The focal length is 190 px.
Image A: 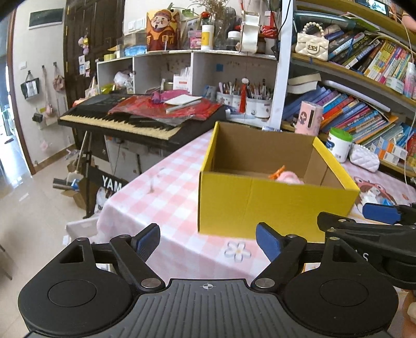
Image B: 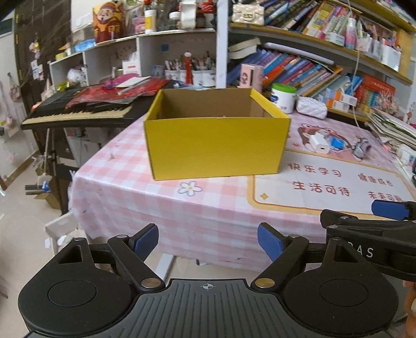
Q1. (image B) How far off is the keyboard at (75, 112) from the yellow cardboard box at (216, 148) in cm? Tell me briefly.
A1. About 74.8 centimetres apart.

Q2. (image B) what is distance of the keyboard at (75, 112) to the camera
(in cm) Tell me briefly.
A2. Estimated at 68.1 centimetres.

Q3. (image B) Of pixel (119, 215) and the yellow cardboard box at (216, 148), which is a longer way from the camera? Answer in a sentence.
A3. I'd go with pixel (119, 215).

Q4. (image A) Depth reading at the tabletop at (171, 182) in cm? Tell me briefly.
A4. 42.9 centimetres or so.

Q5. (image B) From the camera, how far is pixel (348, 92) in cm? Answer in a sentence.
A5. The camera is 68.0 centimetres from pixel (348, 92).

